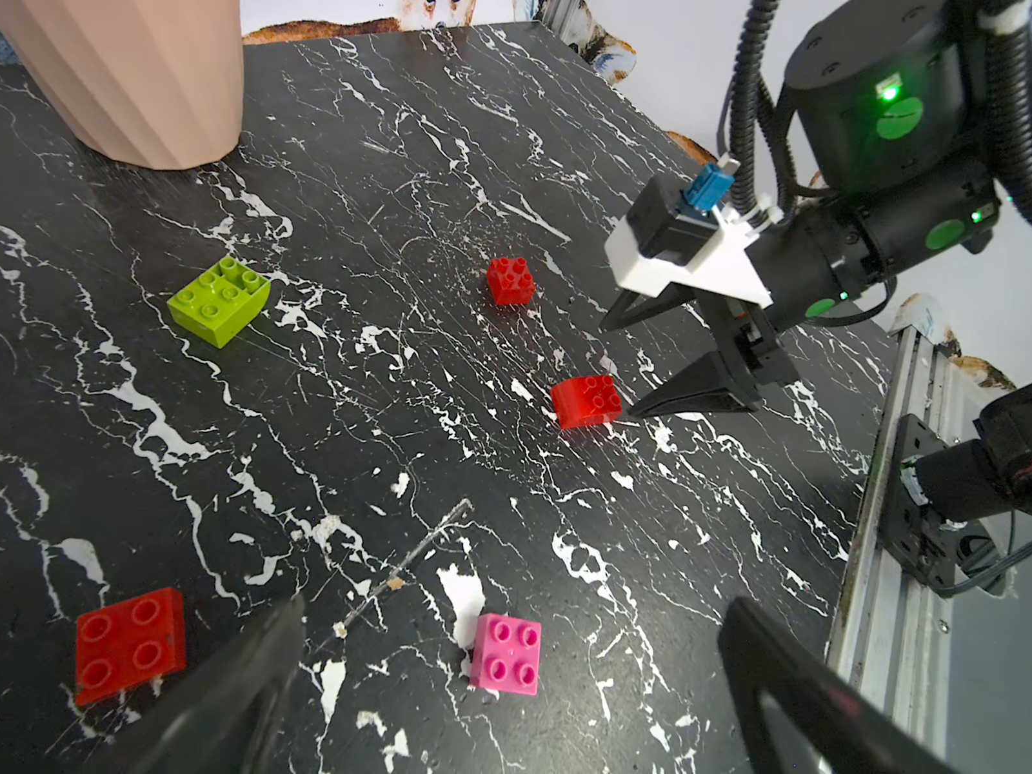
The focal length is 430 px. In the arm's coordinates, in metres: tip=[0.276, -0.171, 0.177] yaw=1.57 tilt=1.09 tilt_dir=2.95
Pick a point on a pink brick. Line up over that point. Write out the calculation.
Pink brick: pixel (506, 654)
Spot straight below the gripper: (403, 662)
Gap right in the image ~ 0.050 m
Gap up in the image ~ 0.004 m
Image right, in the arm's axes = (cos(yaw), sin(yaw)) = (cos(1.57), sin(1.57)) = (0.001, 1.000)
Image up, in the arm's axes = (-sin(yaw), cos(yaw)) = (-1.000, 0.001)
Move = gap right * image right + gap up * image up = 0.050 * (0.001, 1.000) + 0.004 * (-1.000, 0.001) = (-0.004, 0.050) m
New position = tip + move = (0.276, -0.171) + (-0.004, 0.050) = (0.272, -0.121) m
Length of the move = sqrt((-0.004)**2 + 0.050**2) = 0.050 m
Lined up to begin with (within 0.02 m)? 0.050 >= 0.02, so no
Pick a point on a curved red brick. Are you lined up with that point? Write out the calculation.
Curved red brick: pixel (587, 400)
Spot straight below the gripper: (403, 662)
Gap right in the image ~ 0.106 m
Gap up in the image ~ 0.153 m
Image right, in the arm's axes = (cos(yaw), sin(yaw)) = (cos(1.57), sin(1.57)) = (0.001, 1.000)
Image up, in the arm's axes = (-sin(yaw), cos(yaw)) = (-1.000, 0.001)
Move = gap right * image right + gap up * image up = 0.106 * (0.001, 1.000) + 0.153 * (-1.000, 0.001) = (-0.153, 0.106) m
New position = tip + move = (0.276, -0.171) + (-0.153, 0.106) = (0.123, -0.065) m
Length of the move = sqrt((-0.153)**2 + 0.106**2) = 0.186 m
Lined up (within 0.02 m)? 0.186 >= 0.02, so no
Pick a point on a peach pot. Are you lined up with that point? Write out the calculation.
Peach pot: pixel (131, 80)
Spot straight below the gripper: (403, 662)
Gap right in the image ~ -0.208 m
Gap up in the image ~ 0.270 m
Image right, in the arm's axes = (cos(yaw), sin(yaw)) = (cos(1.57), sin(1.57)) = (0.001, 1.000)
Image up, in the arm's axes = (-sin(yaw), cos(yaw)) = (-1.000, 0.001)
Move = gap right * image right + gap up * image up = -0.208 * (0.001, 1.000) + 0.270 * (-1.000, 0.001) = (-0.270, -0.208) m
New position = tip + move = (0.276, -0.171) + (-0.270, -0.208) = (0.006, -0.379) m
Length of the move = sqrt((-0.270)**2 + (-0.208)**2) = 0.341 m
Lined up (within 0.02 m)? 0.341 >= 0.02, so no
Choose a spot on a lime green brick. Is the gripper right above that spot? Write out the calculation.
Lime green brick: pixel (219, 301)
Spot straight below the gripper: (403, 662)
Gap right in the image ~ -0.138 m
Gap up in the image ~ 0.174 m
Image right, in the arm's axes = (cos(yaw), sin(yaw)) = (cos(1.57), sin(1.57)) = (0.001, 1.000)
Image up, in the arm's axes = (-sin(yaw), cos(yaw)) = (-1.000, 0.001)
Move = gap right * image right + gap up * image up = -0.138 * (0.001, 1.000) + 0.174 * (-1.000, 0.001) = (-0.174, -0.138) m
New position = tip + move = (0.276, -0.171) + (-0.174, -0.138) = (0.102, -0.309) m
Length of the move = sqrt((-0.174)**2 + (-0.138)**2) = 0.222 m
Lined up (within 0.02 m)? 0.222 >= 0.02, so no
